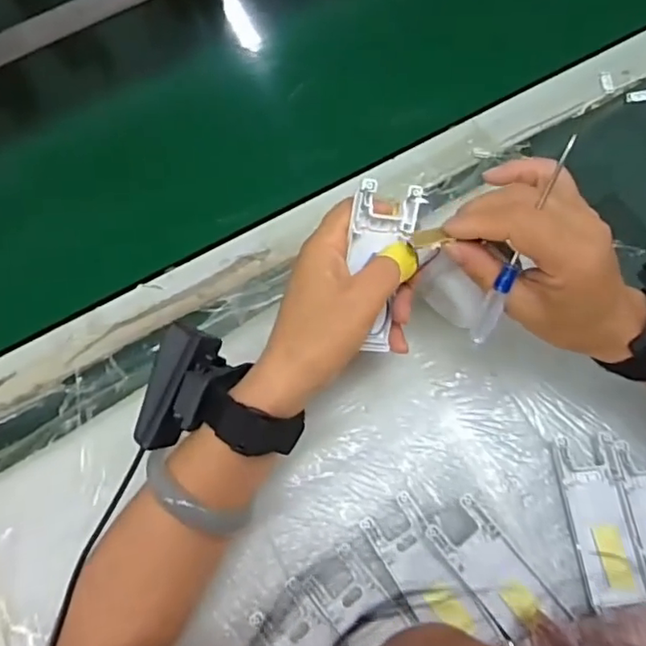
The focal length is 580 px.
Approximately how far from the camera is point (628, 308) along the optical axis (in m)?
0.33

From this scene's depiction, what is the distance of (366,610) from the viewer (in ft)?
1.30

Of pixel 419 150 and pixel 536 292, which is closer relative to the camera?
pixel 536 292

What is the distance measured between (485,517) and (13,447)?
1.135 ft

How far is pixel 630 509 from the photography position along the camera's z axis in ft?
1.29

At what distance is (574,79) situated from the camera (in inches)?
19.48

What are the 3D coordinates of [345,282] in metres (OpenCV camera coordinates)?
(0.013, -0.023, 0.321)

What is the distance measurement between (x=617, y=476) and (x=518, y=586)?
9.8 cm

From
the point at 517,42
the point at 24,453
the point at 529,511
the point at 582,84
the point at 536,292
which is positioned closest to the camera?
the point at 536,292

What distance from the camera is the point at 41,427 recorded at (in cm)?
45.6

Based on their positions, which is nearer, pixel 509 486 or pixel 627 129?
pixel 509 486

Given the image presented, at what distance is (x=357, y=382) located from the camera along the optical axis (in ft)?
1.41

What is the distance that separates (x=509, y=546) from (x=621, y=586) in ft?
0.23

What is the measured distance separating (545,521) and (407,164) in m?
0.30

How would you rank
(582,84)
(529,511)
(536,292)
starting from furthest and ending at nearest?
1. (582,84)
2. (529,511)
3. (536,292)

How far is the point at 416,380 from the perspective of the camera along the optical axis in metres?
0.43

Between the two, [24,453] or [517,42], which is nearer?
[24,453]

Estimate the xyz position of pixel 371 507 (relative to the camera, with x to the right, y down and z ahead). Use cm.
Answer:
(3.3, 12.4, 41.1)

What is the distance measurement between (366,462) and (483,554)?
94mm

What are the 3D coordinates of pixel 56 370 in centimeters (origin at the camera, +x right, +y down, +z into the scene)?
(-21.0, 3.6, 46.7)

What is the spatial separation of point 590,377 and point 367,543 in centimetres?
19.4

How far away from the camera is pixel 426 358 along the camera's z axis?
0.43 meters

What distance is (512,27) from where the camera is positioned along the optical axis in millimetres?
635
